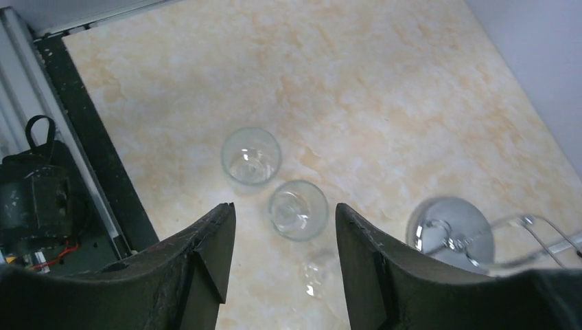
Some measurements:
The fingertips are 28.7 cm off the table.
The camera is 43.5 cm above the table.
